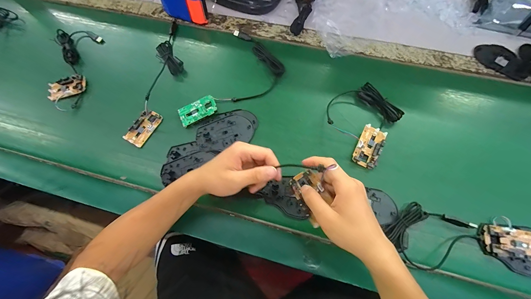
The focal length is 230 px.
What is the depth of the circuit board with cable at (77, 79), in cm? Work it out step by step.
Edge pixels: (79, 30), (67, 110)
Actual size ≈ 18.7 cm
Apparent size = sqrt((79 - 67)^2 + (110 - 30)^2) = 81 px
Distance from the camera = focal length * actual size / apparent size = 230 * 18.7 / 81 = 53.1 cm
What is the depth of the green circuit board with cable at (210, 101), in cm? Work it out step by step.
Edge pixels: (249, 35), (184, 127)
Actual size ≈ 23.9 cm
Apparent size = sqrt((249 - 184)^2 + (127 - 35)^2) = 113 px
Distance from the camera = focal length * actual size / apparent size = 230 * 23.9 / 113 = 48.6 cm
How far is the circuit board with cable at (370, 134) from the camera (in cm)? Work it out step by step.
Edge pixels: (328, 102), (382, 148)
Actual size ≈ 14.0 cm
Apparent size = sqrt((382 - 328)^2 + (148 - 102)^2) = 71 px
Distance from the camera = focal length * actual size / apparent size = 230 * 14.0 / 71 = 45.4 cm
